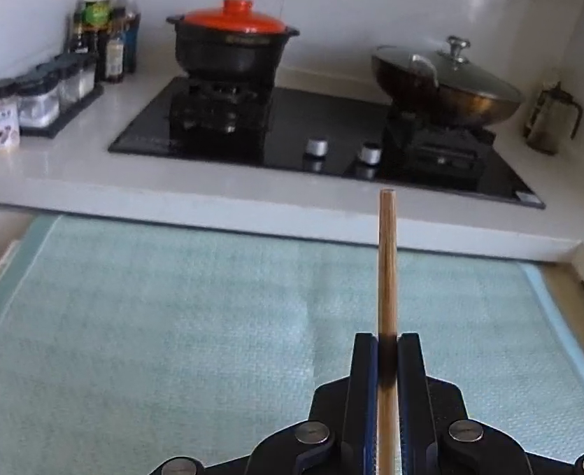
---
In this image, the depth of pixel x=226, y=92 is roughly 74 centimetres.
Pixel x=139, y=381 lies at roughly 39 centimetres from the camera.
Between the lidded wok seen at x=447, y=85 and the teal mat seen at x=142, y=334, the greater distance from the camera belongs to the lidded wok.
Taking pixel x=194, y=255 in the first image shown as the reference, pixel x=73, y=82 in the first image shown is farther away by 17 centimetres.
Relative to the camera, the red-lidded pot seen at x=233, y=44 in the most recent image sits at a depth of 67 centimetres.
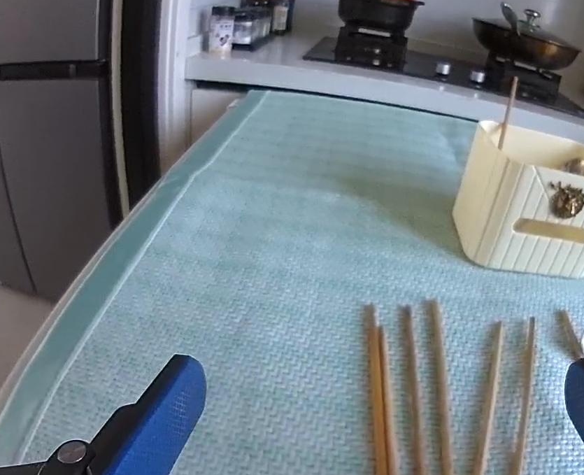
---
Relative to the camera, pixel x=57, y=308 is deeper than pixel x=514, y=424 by 8 centimetres.
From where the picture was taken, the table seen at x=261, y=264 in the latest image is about 41 centimetres away.
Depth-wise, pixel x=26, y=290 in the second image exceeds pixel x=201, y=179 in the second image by 79 centimetres.
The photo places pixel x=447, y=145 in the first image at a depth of 77 centimetres.
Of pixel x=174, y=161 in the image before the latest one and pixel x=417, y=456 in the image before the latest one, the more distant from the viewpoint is pixel x=174, y=161 in the image before the latest one.
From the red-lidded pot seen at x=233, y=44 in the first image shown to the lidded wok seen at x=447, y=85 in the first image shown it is 36 centimetres.
